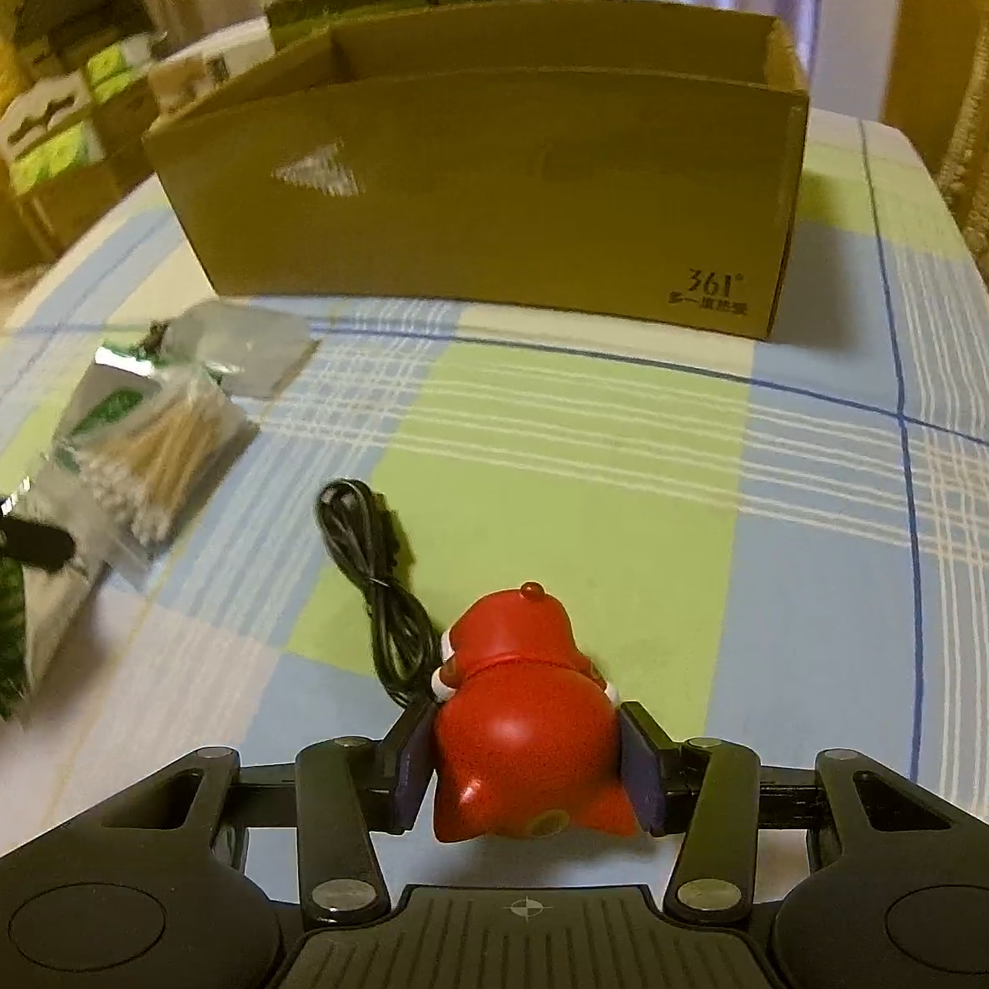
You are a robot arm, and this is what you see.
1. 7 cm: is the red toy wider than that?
No
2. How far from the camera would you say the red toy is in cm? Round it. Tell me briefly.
The camera is separated from the red toy by 12 cm.
